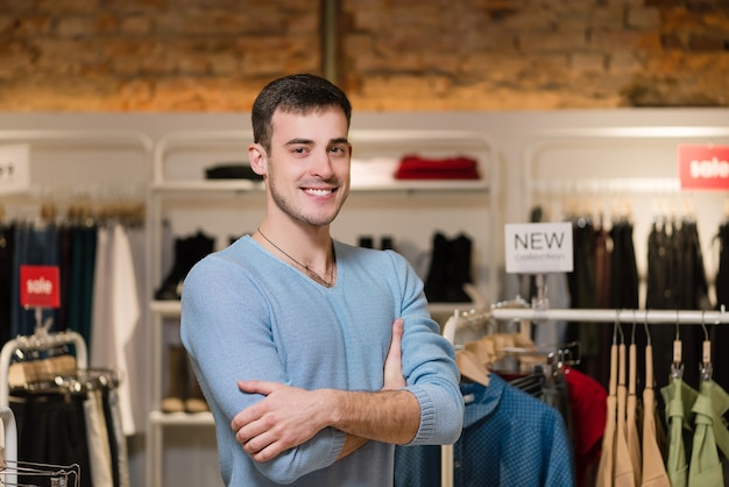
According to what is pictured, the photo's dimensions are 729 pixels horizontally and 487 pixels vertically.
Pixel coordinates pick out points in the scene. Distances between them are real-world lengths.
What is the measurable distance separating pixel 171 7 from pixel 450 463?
363cm

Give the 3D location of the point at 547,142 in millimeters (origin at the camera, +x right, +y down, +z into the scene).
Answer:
(871, -478, 5156)

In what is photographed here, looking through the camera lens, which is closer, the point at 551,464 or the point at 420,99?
the point at 551,464

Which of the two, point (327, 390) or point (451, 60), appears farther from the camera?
point (451, 60)

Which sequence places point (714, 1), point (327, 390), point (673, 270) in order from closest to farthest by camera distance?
point (327, 390)
point (673, 270)
point (714, 1)

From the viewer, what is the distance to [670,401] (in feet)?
9.38

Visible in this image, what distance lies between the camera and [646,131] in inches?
193

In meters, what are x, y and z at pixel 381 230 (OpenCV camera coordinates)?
(0.08, -0.06, 5.22)

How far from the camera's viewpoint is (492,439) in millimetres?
2812

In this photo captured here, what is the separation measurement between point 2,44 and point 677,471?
13.9 ft

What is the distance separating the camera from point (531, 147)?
5.11 m

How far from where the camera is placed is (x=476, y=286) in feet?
16.9

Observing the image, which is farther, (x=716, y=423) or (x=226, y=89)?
(x=226, y=89)

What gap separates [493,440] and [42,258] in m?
2.78

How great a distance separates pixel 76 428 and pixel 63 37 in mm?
2817

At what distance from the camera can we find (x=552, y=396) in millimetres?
2965

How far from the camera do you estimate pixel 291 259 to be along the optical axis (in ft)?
6.91

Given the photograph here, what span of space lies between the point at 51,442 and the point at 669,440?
1.87 meters

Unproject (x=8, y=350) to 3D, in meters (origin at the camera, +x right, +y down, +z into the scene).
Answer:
(-1.06, 0.32, 3.25)

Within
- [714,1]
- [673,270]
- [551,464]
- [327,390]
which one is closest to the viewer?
[327,390]

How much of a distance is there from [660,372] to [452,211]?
1.30 m

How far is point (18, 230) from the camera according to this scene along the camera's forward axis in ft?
16.2

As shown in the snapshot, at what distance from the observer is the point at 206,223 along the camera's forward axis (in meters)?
5.30
